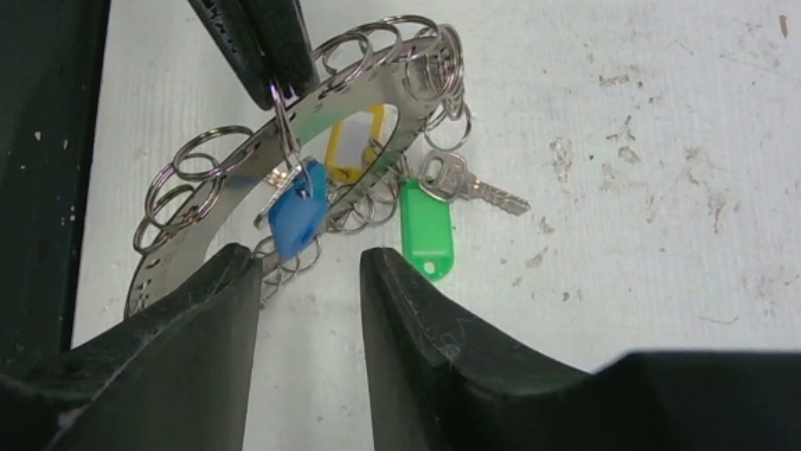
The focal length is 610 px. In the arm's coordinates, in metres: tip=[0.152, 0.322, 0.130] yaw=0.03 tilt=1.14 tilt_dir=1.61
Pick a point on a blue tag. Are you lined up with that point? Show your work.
Blue tag: pixel (296, 215)
Spot straight below the gripper: (315, 300)
Offset right in the picture: about -0.004 m
Offset up in the picture: about 0.012 m
Picture right, in the arm's axes = (cos(yaw), sin(yaw)) = (cos(0.03), sin(0.03)) = (1.000, 0.030)
Picture up, in the arm's axes = (-sin(yaw), cos(yaw)) = (-0.030, 1.000)
Move = offset right * picture right + offset up * picture up = -0.004 * (1.000, 0.030) + 0.012 * (-0.030, 1.000) = (-0.004, 0.012) m
Goal = tip + move = (0.152, 0.322) + (-0.004, 0.012) = (0.148, 0.334) m
Length of the move = sqrt((-0.004)^2 + 0.012^2) = 0.013 m
Lined up (within 0.02 m)? 0.013 < 0.02, so yes
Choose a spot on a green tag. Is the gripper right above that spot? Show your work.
Green tag: pixel (429, 245)
Spot straight below the gripper: (315, 300)
Offset right in the picture: about 0.052 m
Offset up in the picture: about 0.024 m
Picture right, in the arm's axes = (cos(yaw), sin(yaw)) = (cos(0.03), sin(0.03)) = (1.000, 0.030)
Picture up, in the arm's axes = (-sin(yaw), cos(yaw)) = (-0.030, 1.000)
Move = offset right * picture right + offset up * picture up = 0.052 * (1.000, 0.030) + 0.024 * (-0.030, 1.000) = (0.051, 0.026) m
Goal = tip + move = (0.152, 0.322) + (0.051, 0.026) = (0.203, 0.348) m
Length of the move = sqrt(0.051^2 + 0.026^2) = 0.057 m
Lined up (within 0.02 m)? 0.057 >= 0.02, so no
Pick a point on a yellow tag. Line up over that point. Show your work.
Yellow tag: pixel (351, 155)
Spot straight below the gripper: (315, 300)
Offset right in the picture: about 0.016 m
Offset up in the picture: about 0.064 m
Picture right, in the arm's axes = (cos(yaw), sin(yaw)) = (cos(0.03), sin(0.03)) = (1.000, 0.030)
Picture up, in the arm's axes = (-sin(yaw), cos(yaw)) = (-0.030, 1.000)
Move = offset right * picture right + offset up * picture up = 0.016 * (1.000, 0.030) + 0.064 * (-0.030, 1.000) = (0.014, 0.064) m
Goal = tip + move = (0.152, 0.322) + (0.014, 0.064) = (0.166, 0.386) m
Length of the move = sqrt(0.014^2 + 0.064^2) = 0.066 m
Lined up before moving (within 0.02 m)? 0.066 >= 0.02, so no
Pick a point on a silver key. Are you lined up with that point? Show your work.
Silver key: pixel (448, 183)
Spot straight below the gripper: (315, 300)
Offset right in the picture: about 0.062 m
Offset up in the picture: about 0.054 m
Picture right, in the arm's axes = (cos(yaw), sin(yaw)) = (cos(0.03), sin(0.03)) = (1.000, 0.030)
Picture up, in the arm's axes = (-sin(yaw), cos(yaw)) = (-0.030, 1.000)
Move = offset right * picture right + offset up * picture up = 0.062 * (1.000, 0.030) + 0.054 * (-0.030, 1.000) = (0.060, 0.056) m
Goal = tip + move = (0.152, 0.322) + (0.060, 0.056) = (0.212, 0.378) m
Length of the move = sqrt(0.060^2 + 0.056^2) = 0.082 m
Lined up (within 0.02 m)? 0.082 >= 0.02, so no
